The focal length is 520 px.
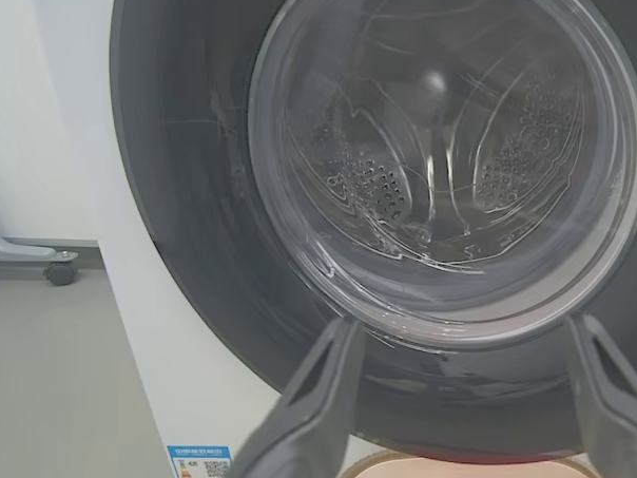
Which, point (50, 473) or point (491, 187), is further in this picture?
point (50, 473)

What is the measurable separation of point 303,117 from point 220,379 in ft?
0.866

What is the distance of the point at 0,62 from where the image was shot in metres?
1.098

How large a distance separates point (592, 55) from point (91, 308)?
1.015 meters

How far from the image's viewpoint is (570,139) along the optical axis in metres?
0.388

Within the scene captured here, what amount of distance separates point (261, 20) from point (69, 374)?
0.735 meters

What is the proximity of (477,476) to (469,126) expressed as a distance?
0.350 m

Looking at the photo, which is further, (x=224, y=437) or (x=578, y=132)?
(x=224, y=437)

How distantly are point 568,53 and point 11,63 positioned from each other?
1059 millimetres

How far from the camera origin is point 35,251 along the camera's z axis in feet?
4.194

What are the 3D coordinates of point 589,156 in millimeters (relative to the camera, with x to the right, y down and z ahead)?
(216, -67, 380)

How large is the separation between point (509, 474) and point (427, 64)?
0.404m

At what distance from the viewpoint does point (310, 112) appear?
434 millimetres

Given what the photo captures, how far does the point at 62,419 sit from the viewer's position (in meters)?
0.828

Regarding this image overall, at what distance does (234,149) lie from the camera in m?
0.425

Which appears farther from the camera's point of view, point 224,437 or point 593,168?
point 224,437

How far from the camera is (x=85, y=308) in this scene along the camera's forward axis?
3.631 feet

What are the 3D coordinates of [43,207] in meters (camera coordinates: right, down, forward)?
(-0.556, -0.065, 1.239)

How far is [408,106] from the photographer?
1.412 ft

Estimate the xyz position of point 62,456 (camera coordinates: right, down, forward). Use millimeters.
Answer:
(-324, 284, 763)

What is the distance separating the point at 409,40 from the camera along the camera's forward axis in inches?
15.82
